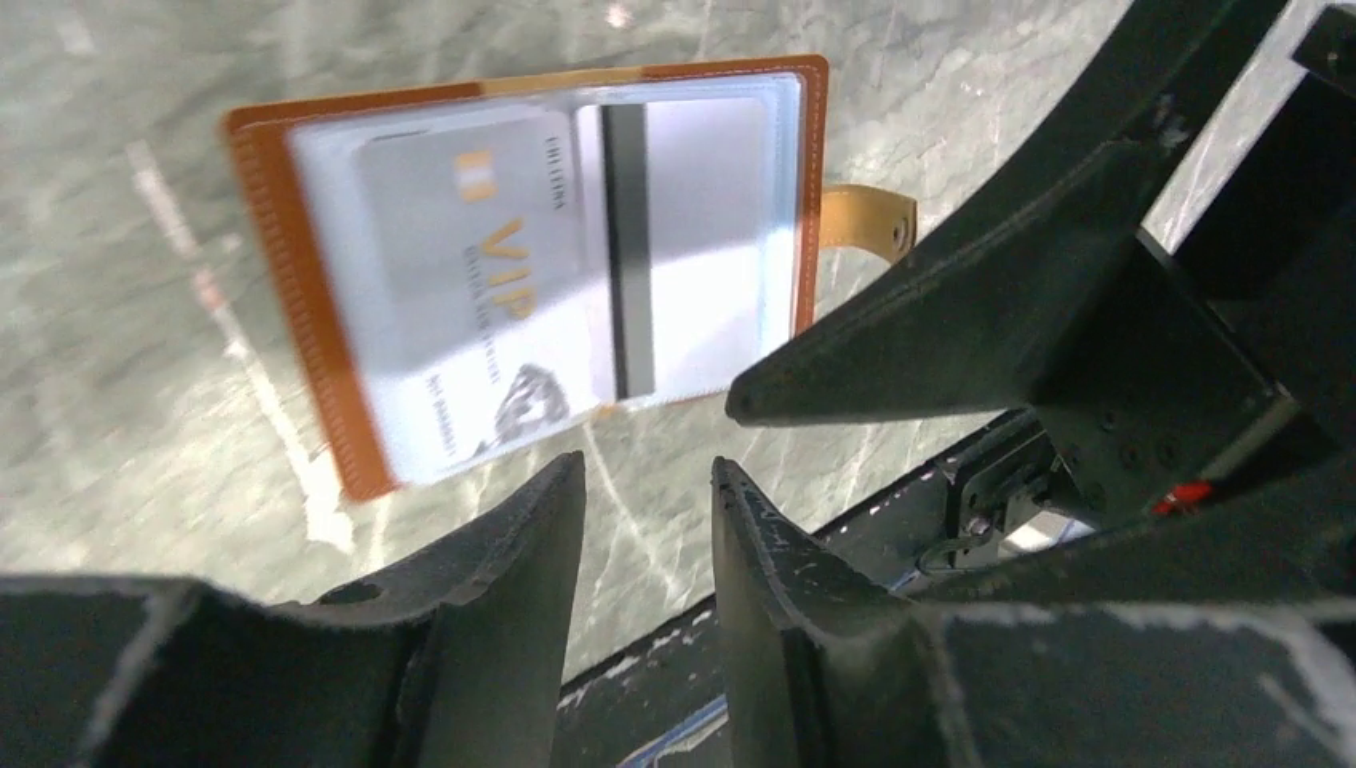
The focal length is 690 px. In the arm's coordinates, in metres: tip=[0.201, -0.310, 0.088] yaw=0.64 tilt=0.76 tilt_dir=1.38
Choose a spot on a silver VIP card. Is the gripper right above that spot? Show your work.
Silver VIP card: at (464, 274)
Where the gripper would land: (529, 377)
Offset right in the picture ≈ -0.016 m
Offset up in the picture ≈ 0.033 m
Picture right, in the arm's axes = (cos(yaw), sin(yaw)) = (cos(0.64), sin(0.64)) = (0.802, 0.597)
Picture up, in the arm's axes = (-sin(yaw), cos(yaw)) = (-0.597, 0.802)
Move = offset right · picture right + offset up · picture up = -0.016 · (0.802, 0.597) + 0.033 · (-0.597, 0.802) = (-0.033, 0.017) m
New position = tip + move = (0.201, -0.310) + (-0.033, 0.017) = (0.168, -0.293) m
Length of the move = √((-0.033)² + 0.017²) = 0.037 m
Lined up (within 0.02 m)? 0.037 ≥ 0.02, so no
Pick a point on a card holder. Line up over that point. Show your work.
Card holder: at (271, 240)
Where the gripper would land: (529, 377)
Offset right in the picture ≈ -0.056 m
Offset up in the picture ≈ 0.044 m
Picture right, in the arm's axes = (cos(yaw), sin(yaw)) = (cos(0.64), sin(0.64)) = (0.802, 0.597)
Picture up, in the arm's axes = (-sin(yaw), cos(yaw)) = (-0.597, 0.802)
Move = offset right · picture right + offset up · picture up = -0.056 · (0.802, 0.597) + 0.044 · (-0.597, 0.802) = (-0.071, 0.002) m
New position = tip + move = (0.201, -0.310) + (-0.071, 0.002) = (0.130, -0.308) m
Length of the move = √((-0.071)² + 0.002²) = 0.071 m
Lined up before the move (within 0.02 m)? 0.071 ≥ 0.02, so no
